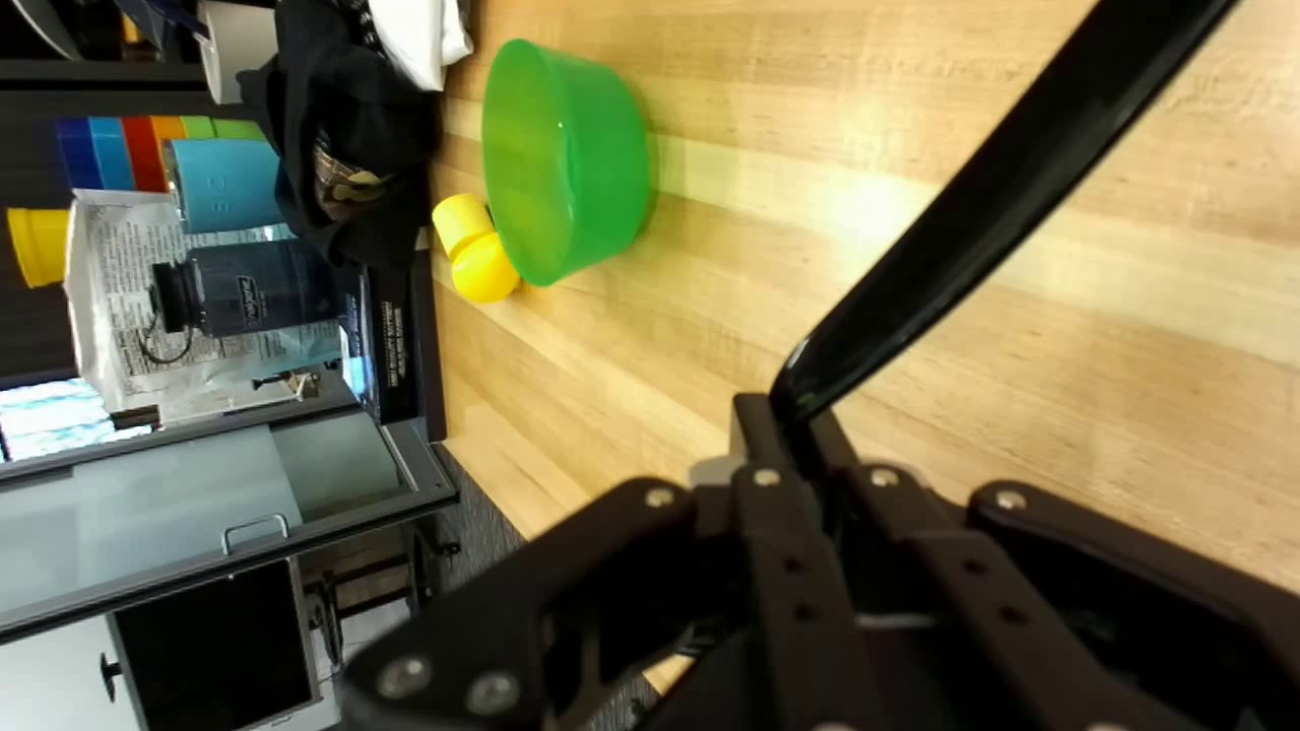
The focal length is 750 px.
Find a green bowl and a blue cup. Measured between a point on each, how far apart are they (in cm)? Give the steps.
Green bowl: pixel (619, 168), depth ≈ 34.4 cm
Blue cup: pixel (230, 184), depth ≈ 67.2 cm
Gap in the image plane ≈ 37.1 cm
Depth gap = 67.2 - 34.4 = 32.8 cm
Total distance = sqrt(gap in the image plane^2 + depth gap^2) = sqrt(37.1^2 + 32.8^2) = 49.5 cm
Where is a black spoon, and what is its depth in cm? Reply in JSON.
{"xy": [974, 240], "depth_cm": 11.2}
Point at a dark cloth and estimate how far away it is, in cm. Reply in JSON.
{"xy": [354, 112], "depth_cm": 54.9}
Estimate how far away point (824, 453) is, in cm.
14.1
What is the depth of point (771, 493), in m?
0.120
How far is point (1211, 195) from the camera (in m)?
0.184
